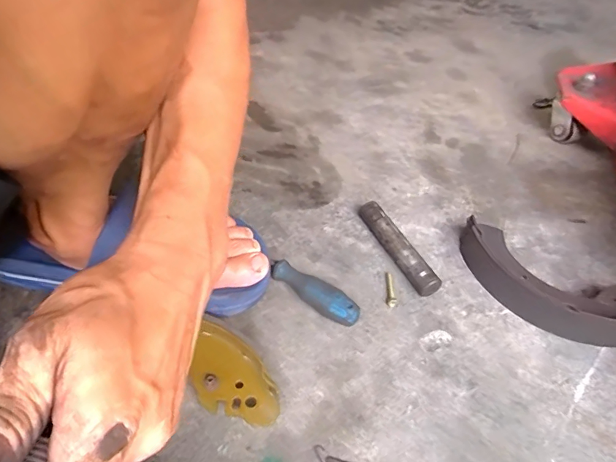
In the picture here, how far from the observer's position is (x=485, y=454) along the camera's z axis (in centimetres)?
34.0

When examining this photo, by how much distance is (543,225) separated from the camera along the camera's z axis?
0.520m

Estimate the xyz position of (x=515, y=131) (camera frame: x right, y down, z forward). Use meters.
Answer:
(0.317, -0.152, 0.656)

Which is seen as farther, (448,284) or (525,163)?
(525,163)

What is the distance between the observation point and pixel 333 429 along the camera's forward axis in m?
0.347

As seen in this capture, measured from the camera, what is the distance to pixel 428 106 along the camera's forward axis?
683mm

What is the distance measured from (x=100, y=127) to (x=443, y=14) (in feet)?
3.077

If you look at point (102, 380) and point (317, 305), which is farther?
point (317, 305)

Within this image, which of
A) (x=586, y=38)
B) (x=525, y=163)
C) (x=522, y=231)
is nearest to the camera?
(x=522, y=231)

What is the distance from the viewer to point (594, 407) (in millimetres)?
369

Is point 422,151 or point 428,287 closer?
point 428,287

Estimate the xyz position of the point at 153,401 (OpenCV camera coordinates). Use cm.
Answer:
(-6.4, 7.0, 17.6)

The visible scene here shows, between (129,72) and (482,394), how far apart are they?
1.191 ft

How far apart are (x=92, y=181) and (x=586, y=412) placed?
17.16 inches

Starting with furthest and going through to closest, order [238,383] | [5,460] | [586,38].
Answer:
[586,38], [238,383], [5,460]

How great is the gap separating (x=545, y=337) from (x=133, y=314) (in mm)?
387

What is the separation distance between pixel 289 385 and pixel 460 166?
1.275 feet

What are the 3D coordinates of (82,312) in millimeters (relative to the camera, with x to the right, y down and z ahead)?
(-92, 33, 172)

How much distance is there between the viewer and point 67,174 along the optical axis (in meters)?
0.279

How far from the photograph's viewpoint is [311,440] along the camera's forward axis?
340mm

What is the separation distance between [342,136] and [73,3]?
0.495 m

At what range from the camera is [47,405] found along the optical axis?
0.524 ft

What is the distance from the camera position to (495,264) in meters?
0.426
